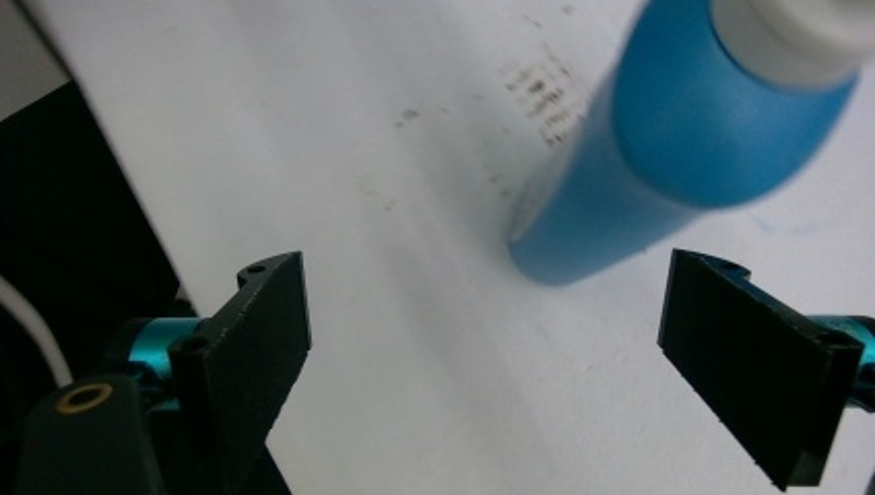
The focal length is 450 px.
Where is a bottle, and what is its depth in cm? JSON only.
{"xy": [725, 93], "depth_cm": 9.0}
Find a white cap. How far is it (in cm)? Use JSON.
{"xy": [799, 42], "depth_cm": 7.6}
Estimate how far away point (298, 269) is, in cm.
10.5
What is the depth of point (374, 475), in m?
0.232
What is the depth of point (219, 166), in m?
0.265
